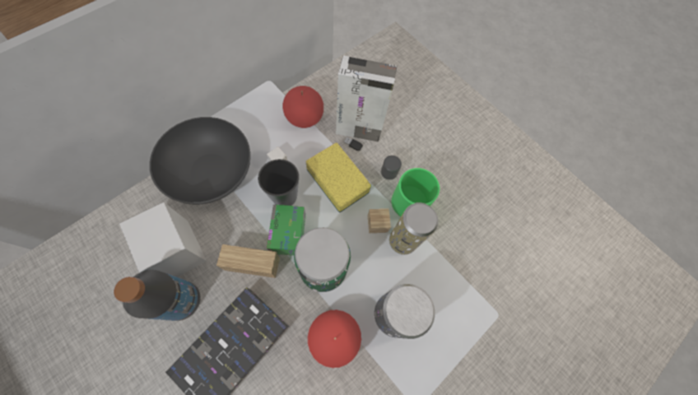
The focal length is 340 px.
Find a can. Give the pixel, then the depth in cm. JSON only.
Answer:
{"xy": [405, 312], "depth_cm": 47.6}

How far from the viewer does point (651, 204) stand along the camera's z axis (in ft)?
5.124

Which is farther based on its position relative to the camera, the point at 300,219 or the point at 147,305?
the point at 300,219

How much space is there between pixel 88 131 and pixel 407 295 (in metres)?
0.786

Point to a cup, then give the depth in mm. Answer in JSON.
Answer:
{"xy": [280, 181], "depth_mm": 637}

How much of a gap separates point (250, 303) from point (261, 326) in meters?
0.040

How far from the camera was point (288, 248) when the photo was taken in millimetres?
562

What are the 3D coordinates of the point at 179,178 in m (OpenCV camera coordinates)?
(-0.317, -0.035, 0.636)

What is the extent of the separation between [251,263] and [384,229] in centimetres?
23.4

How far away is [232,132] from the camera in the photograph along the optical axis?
0.650 meters

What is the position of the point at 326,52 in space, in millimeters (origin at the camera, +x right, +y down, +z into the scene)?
(-76, -490, 1150)

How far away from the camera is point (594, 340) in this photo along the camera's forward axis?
58.4cm

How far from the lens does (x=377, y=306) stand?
0.547 metres

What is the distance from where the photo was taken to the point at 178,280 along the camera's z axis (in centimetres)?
50.6

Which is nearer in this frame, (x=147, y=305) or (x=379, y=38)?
(x=147, y=305)

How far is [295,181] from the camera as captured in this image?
2.012ft

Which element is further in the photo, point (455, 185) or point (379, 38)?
point (379, 38)

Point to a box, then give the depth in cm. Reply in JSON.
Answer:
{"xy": [162, 241], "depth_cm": 50.4}

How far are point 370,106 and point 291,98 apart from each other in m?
0.155

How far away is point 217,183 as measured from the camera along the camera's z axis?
64.4cm
